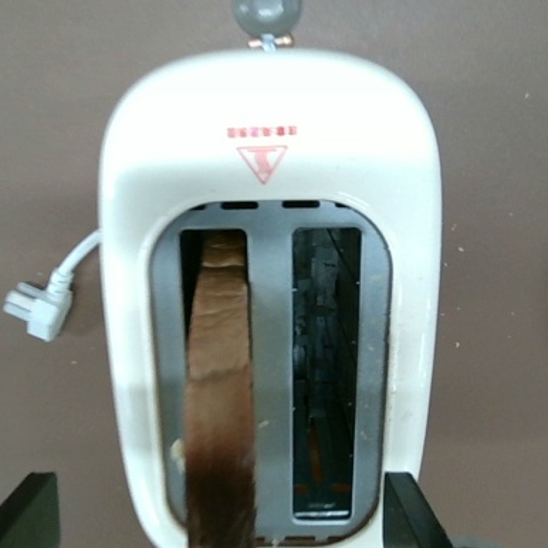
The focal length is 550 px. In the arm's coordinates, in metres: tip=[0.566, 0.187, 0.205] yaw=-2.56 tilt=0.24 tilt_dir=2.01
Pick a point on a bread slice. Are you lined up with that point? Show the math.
Bread slice: at (222, 428)
Where the gripper would land: (222, 483)
Offset right in the image ~ 0.003 m
Offset up in the image ~ 0.026 m
Image right, in the arm's axes = (cos(yaw), sin(yaw)) = (cos(-2.56), sin(-2.56)) = (-0.836, -0.549)
Image up, in the arm's axes = (-sin(yaw), cos(yaw)) = (0.549, -0.836)
Move = offset right * image right + offset up * image up = 0.003 * (-0.836, -0.549) + 0.026 * (0.549, -0.836) = (0.012, -0.023) m
Target = tip + move = (0.566, 0.187) + (0.012, -0.023) = (0.578, 0.164) m
Length of the move = sqrt(0.012**2 + (-0.023)**2) = 0.026 m
Lined up (within 0.02 m)? 0.026 >= 0.02, so no
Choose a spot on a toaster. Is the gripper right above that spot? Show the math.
Toaster: at (273, 144)
Where the gripper would land: (222, 483)
Offset right in the image ~ 0.017 m
Offset up in the image ~ 0.094 m
Image right, in the arm's axes = (cos(yaw), sin(yaw)) = (cos(-2.56), sin(-2.56)) = (-0.836, -0.549)
Image up, in the arm's axes = (-sin(yaw), cos(yaw)) = (0.549, -0.836)
Move = offset right * image right + offset up * image up = 0.017 * (-0.836, -0.549) + 0.094 * (0.549, -0.836) = (0.037, -0.088) m
Target = tip + move = (0.566, 0.187) + (0.037, -0.088) = (0.603, 0.099) m
Length of the move = sqrt(0.037**2 + (-0.088)**2) = 0.095 m
Lined up (within 0.02 m)? 0.095 >= 0.02, so no
